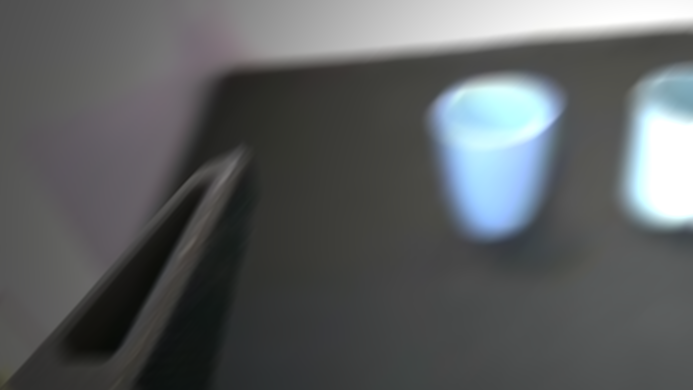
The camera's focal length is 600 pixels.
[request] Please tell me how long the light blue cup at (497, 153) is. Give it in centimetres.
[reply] The object referred to as the light blue cup at (497, 153) is roughly 11.9 cm long.
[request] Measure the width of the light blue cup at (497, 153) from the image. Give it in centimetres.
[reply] The real width of the light blue cup at (497, 153) is roughly 8.1 cm.
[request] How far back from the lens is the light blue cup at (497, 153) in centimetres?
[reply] The range from the camera to the light blue cup at (497, 153) is 40.0 cm.
